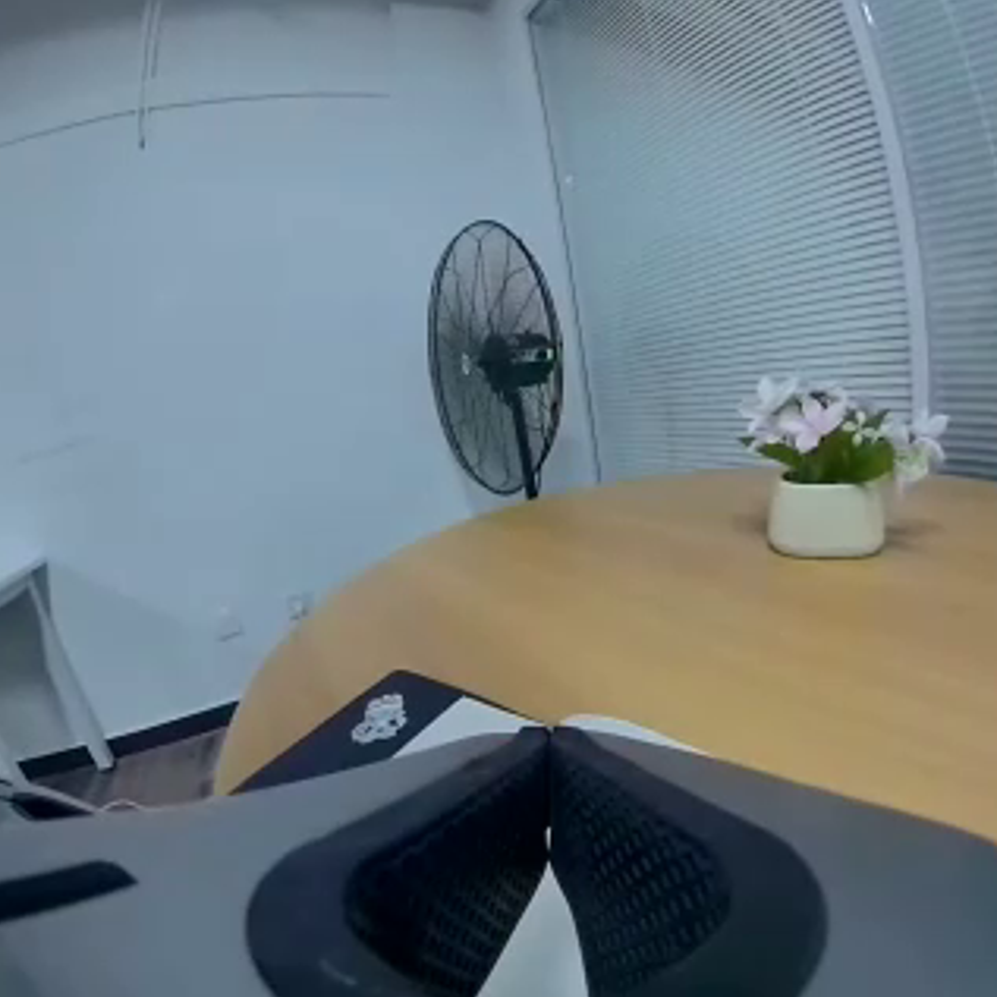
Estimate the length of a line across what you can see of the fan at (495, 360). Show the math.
Actual size ≈ 39.0 cm
Opposite edges: (429, 360), (558, 360)
Apparent size = 558 - 429 = 129 px
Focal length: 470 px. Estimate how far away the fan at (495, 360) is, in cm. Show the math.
Distance from the camera = focal length · actual size / apparent size = 470 · 39.0 / 129 = 142.1 cm
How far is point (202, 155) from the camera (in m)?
1.20
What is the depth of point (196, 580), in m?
1.36
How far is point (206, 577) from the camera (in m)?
1.37
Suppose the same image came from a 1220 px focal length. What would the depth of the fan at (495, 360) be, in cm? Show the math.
Distance from the camera = focal length · actual size / apparent size = 1220 · 39.0 / 129 = 368.8 cm
